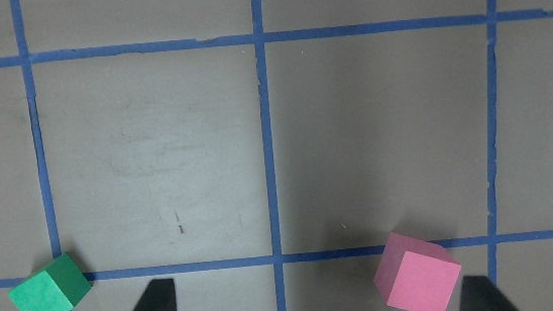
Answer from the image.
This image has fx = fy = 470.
required jaw opening for the pink cube at (415,279) (millimeters): 78
the pink cube at (415,279) depth (millimeters): 466
